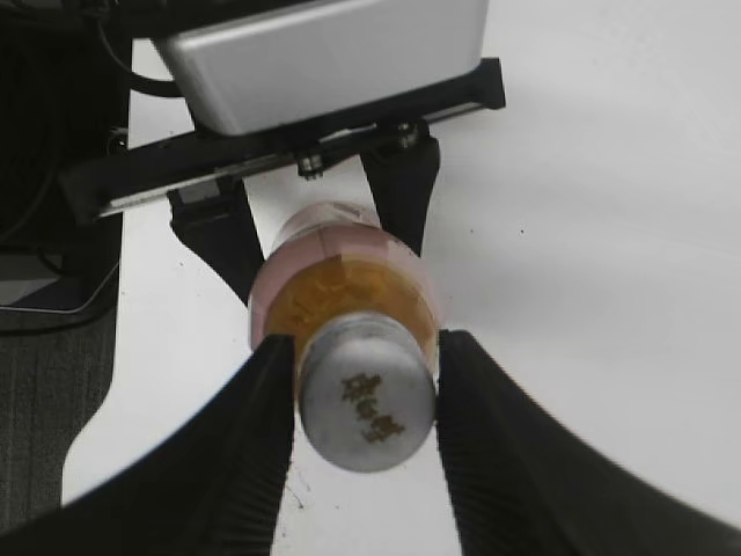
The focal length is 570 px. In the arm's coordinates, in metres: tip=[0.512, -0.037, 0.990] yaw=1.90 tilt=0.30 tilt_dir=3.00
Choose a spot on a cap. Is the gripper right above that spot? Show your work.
Cap: at (367, 393)
Where the gripper would land: (368, 375)
Gap right in the image ≈ 0.000 m
Gap up in the image ≈ -0.001 m
Image right, in the arm's axes = (cos(yaw), sin(yaw)) = (cos(1.90), sin(1.90)) = (-0.323, 0.946)
Image up, in the arm's axes = (-sin(yaw), cos(yaw)) = (-0.946, -0.323)
Move = gap right × image right + gap up × image up = 0.000 × (-0.323, 0.946) + (-0.001) × (-0.946, -0.323) = (0.001, 0.000) m
Target = tip + move = (0.512, -0.037) + (0.001, 0.000) = (0.513, -0.037) m
Distance to move = √(0.001² + 0.000²) = 0.001 m
Lined up (within 0.02 m)? 0.001 < 0.02, so yes
